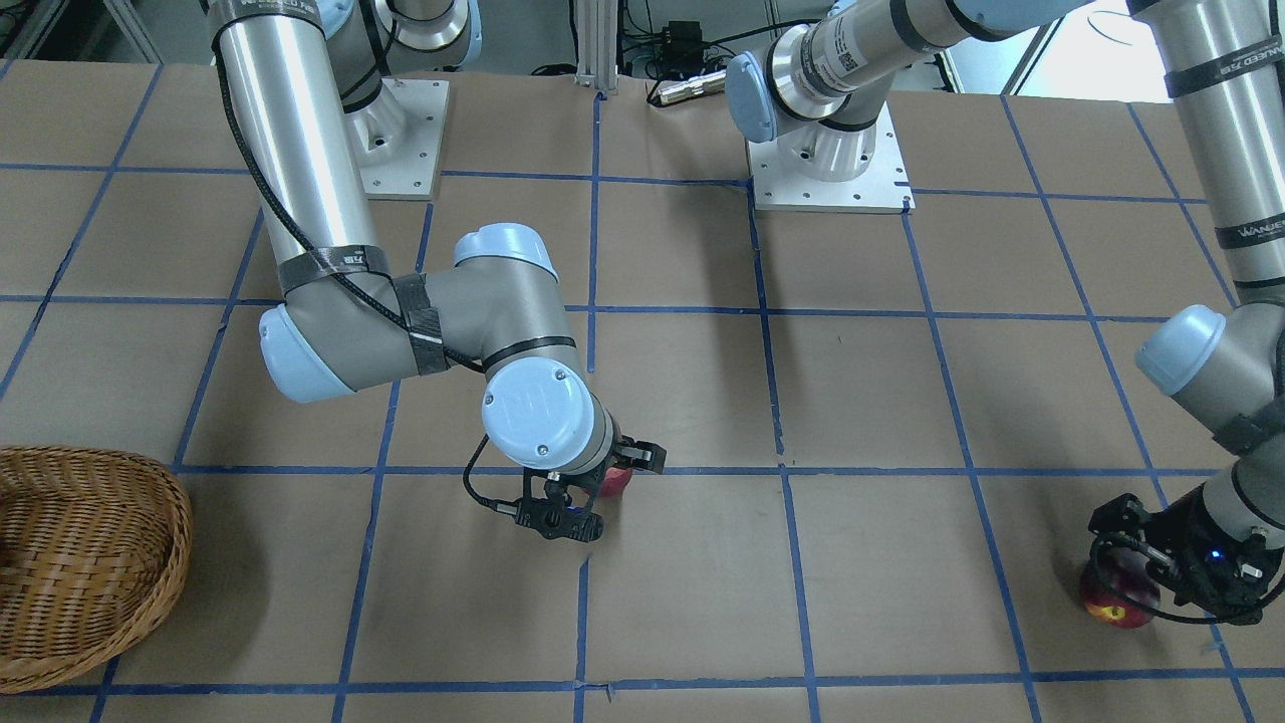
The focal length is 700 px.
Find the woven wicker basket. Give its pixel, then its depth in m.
(95, 544), 0.767 m
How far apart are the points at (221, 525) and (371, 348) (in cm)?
44.8
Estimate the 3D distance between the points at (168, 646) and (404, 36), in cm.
76.4
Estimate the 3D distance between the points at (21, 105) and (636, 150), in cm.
97.5
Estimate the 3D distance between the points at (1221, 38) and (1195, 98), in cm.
4.8
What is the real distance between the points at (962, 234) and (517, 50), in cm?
171.7
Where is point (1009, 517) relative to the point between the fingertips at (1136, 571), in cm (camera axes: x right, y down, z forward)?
-10.1, -4.3, 7.6
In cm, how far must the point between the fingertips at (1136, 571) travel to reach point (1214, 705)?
15.5
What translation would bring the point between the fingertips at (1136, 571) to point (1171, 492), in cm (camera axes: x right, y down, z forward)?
11.2, -7.0, 9.9
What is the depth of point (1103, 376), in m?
0.952
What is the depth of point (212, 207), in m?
1.035
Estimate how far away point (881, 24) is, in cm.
70.5
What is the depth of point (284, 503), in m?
0.818
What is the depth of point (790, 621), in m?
0.775
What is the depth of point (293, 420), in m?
0.868
